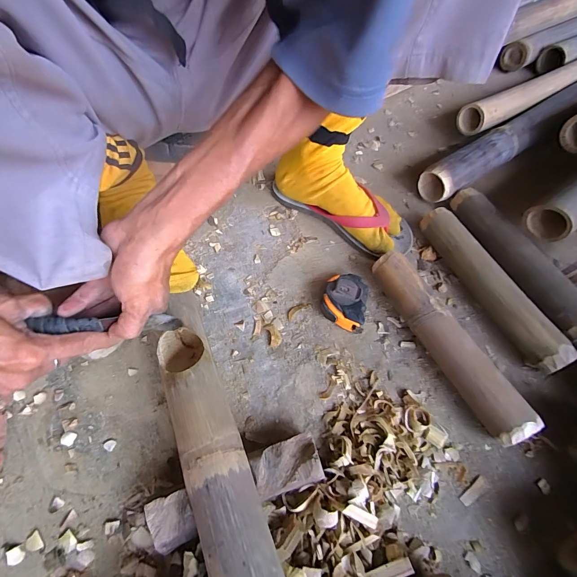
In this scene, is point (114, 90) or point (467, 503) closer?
point (114, 90)

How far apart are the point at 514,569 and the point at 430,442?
12.1cm

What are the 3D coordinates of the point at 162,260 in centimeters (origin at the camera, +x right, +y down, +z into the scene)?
(-10.0, -2.3, 26.7)

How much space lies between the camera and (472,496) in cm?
34.1

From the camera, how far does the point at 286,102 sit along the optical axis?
258 millimetres

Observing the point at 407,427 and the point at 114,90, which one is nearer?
the point at 114,90

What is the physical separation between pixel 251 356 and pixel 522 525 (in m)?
0.323

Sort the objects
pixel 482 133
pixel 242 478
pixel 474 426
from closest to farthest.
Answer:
pixel 242 478, pixel 474 426, pixel 482 133

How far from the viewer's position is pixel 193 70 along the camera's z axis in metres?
0.353

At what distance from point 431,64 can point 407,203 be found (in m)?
0.217

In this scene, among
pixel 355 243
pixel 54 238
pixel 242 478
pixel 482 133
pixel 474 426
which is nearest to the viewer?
pixel 54 238

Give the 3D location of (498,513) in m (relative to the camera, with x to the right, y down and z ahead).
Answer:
(0.209, 0.225, 0.335)

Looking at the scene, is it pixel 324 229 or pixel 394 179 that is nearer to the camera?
pixel 324 229

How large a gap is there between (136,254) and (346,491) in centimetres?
29.0

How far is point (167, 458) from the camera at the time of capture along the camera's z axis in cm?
35.6

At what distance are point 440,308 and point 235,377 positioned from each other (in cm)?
25.9

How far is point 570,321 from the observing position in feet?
1.318

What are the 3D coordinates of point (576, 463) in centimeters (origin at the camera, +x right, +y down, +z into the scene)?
(29.1, 17.7, 33.8)

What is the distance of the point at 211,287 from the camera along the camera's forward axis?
0.460m

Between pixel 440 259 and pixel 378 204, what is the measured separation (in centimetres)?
12.2

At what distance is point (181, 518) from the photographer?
296 mm

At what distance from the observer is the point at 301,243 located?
19.94 inches

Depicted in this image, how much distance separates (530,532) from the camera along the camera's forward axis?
1.062 ft
